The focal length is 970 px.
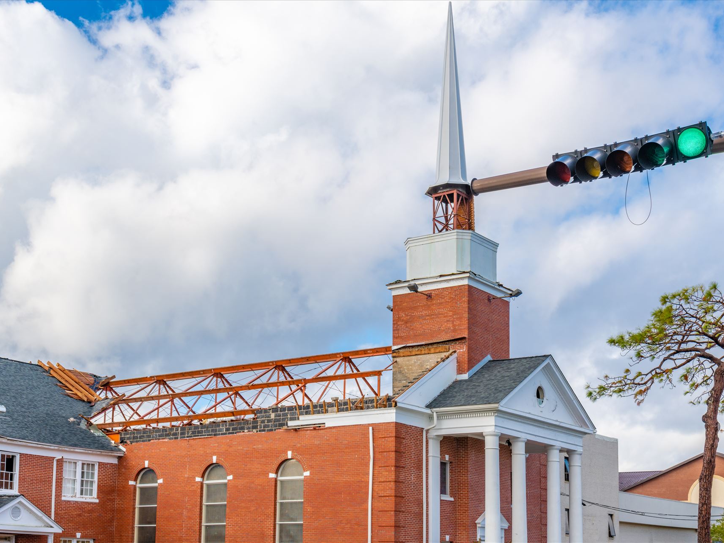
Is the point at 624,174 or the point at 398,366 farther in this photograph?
the point at 398,366

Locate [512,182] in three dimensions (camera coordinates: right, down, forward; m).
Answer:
(2.93, -1.74, 18.96)

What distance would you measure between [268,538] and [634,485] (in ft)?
157

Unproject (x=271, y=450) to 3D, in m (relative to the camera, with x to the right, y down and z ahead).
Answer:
(-3.32, 6.58, 35.60)

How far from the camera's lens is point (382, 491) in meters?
32.1

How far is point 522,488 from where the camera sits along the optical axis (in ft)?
109

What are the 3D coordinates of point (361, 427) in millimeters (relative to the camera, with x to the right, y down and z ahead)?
(-15, 5328, 33130)

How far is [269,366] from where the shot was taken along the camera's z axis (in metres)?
37.8

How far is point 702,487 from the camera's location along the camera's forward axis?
29181 millimetres

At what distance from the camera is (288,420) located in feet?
116

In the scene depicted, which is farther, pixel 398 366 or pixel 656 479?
pixel 656 479

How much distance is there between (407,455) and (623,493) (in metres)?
24.6

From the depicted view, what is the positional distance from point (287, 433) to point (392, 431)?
480 centimetres

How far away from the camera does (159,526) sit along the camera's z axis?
3805 centimetres

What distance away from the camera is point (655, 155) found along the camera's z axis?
13.6 metres

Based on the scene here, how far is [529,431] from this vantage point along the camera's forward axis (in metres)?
34.4

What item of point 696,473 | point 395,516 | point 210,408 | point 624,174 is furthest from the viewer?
point 696,473

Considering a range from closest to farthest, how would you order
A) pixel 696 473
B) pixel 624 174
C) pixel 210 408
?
pixel 624 174 < pixel 210 408 < pixel 696 473

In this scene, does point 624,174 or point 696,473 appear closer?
point 624,174

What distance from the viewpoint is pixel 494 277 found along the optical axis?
38.7m

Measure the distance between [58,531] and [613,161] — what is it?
93.3 feet

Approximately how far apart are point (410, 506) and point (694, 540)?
33.7 metres

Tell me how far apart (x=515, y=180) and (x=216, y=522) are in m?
23.1
